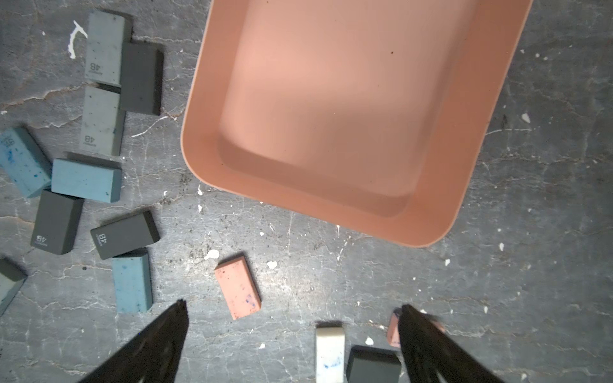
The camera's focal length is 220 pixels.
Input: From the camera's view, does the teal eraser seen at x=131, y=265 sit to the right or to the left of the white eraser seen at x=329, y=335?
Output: left
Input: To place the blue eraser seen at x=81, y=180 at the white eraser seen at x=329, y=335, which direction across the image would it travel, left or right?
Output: right
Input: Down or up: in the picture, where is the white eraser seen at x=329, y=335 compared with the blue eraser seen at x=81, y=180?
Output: down
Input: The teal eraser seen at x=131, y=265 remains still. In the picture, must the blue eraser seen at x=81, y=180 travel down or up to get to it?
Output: down
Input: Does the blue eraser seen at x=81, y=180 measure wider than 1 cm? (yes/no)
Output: Yes
